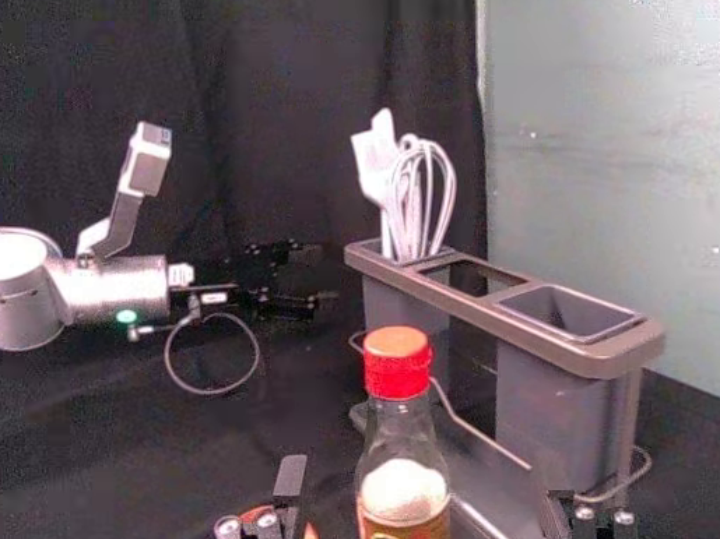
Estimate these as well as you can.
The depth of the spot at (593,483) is 29.0cm.
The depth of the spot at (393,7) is 93.8cm.
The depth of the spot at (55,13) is 73.9cm.
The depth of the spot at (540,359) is 28.2cm.
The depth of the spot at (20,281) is 43.4cm.
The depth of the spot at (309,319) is 50.0cm.
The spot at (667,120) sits 75.1cm from the camera.
